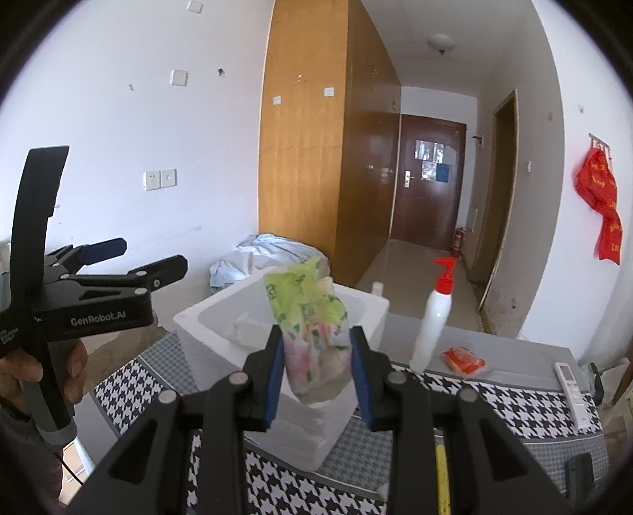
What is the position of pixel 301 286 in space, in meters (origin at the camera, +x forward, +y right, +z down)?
(0.129, -0.008, 0.009)

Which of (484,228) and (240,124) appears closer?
(240,124)

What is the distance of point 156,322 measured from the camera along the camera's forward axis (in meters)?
1.040

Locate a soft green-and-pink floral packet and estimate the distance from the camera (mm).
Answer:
(312, 328), 114 mm

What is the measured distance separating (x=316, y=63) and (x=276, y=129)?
522 mm

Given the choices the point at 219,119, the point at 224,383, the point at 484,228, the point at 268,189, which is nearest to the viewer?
the point at 224,383

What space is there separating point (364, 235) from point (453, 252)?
1902 millimetres

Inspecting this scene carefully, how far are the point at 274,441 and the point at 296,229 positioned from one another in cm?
144.3

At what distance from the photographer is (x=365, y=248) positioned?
232.0 centimetres

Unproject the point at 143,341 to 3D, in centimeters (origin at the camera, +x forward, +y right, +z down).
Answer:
(95.6, -88.0, 36.4)

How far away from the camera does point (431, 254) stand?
128.43 inches

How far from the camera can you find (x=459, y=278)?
2537mm

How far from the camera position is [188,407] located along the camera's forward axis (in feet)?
0.202

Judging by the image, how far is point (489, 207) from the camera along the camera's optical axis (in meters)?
2.070

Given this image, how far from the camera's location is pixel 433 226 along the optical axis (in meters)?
3.428

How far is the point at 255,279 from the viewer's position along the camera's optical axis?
308 millimetres

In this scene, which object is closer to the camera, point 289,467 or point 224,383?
point 224,383

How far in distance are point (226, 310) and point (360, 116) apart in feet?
5.416
